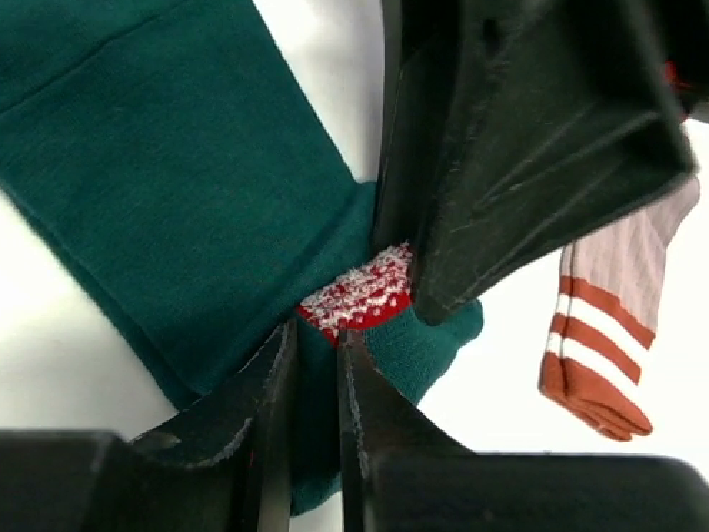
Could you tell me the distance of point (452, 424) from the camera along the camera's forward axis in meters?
0.203

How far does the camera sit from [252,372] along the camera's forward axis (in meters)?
0.107

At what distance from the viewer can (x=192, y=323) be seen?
0.145m

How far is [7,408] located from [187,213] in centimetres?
6.2

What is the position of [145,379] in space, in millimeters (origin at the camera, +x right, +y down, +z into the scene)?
(-52, 28, 137)

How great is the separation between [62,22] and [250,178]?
5.9 centimetres

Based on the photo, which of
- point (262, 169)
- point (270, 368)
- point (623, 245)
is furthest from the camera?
point (623, 245)

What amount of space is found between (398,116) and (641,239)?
0.632 ft

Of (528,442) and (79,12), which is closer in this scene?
(79,12)

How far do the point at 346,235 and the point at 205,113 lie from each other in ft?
0.179

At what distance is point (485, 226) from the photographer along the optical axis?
0.487 ft

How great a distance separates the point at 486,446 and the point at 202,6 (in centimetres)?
17.9

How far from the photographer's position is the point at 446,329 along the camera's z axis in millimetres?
164

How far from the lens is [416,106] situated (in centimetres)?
15.7

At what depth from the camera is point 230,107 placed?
156 millimetres

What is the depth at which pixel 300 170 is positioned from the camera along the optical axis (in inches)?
6.70

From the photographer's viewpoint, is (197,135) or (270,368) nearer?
(270,368)

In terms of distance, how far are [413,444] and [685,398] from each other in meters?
0.313

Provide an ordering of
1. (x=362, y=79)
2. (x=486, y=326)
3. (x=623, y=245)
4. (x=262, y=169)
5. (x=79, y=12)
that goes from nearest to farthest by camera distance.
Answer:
1. (x=79, y=12)
2. (x=262, y=169)
3. (x=362, y=79)
4. (x=486, y=326)
5. (x=623, y=245)

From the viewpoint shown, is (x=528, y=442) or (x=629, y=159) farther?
(x=528, y=442)

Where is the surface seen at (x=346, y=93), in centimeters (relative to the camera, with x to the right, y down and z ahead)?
(-0.3, -5.7, 18.6)

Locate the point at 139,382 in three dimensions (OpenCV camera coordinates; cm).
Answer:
(-5.3, 2.9, 13.6)

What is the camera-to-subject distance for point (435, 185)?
0.468 feet
